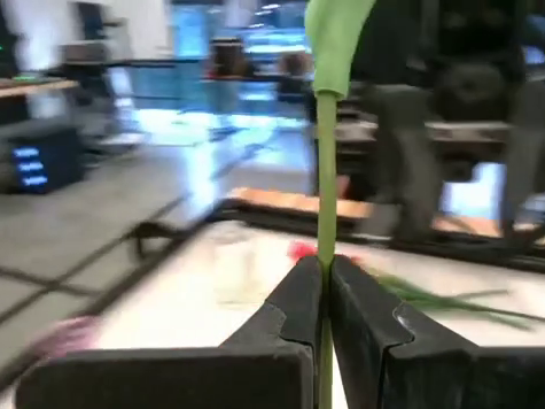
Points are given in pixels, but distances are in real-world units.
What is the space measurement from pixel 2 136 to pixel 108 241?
1336 millimetres

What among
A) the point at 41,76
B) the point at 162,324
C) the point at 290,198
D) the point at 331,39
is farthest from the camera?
the point at 41,76

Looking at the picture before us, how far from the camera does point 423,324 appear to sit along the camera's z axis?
0.210 ft

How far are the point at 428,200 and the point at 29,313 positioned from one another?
2081mm

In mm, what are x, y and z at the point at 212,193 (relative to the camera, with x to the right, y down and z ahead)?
(-486, -89, 3091)

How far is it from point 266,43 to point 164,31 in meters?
1.38

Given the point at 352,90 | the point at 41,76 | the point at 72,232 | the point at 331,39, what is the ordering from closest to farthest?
the point at 331,39 → the point at 352,90 → the point at 72,232 → the point at 41,76

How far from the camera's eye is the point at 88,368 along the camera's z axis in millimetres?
36

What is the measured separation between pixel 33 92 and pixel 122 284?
10.820 feet

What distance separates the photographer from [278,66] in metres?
4.34

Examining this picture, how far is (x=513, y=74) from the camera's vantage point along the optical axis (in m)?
0.18

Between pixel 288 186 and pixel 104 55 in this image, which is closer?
pixel 288 186

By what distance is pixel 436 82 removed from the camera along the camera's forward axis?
0.650 feet

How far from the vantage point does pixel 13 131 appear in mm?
2941

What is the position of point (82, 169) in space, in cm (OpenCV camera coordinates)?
(-171.0, -31.4, 341.9)

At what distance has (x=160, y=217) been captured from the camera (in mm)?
2697

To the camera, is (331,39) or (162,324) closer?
(331,39)

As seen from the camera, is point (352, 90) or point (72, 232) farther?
point (72, 232)

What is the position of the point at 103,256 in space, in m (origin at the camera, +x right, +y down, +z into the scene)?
(-0.992, 0.309, 2.229)

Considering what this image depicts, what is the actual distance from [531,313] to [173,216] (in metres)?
2.48

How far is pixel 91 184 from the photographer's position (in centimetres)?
334.6

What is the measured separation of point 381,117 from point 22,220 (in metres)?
3.10

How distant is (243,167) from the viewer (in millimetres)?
3720
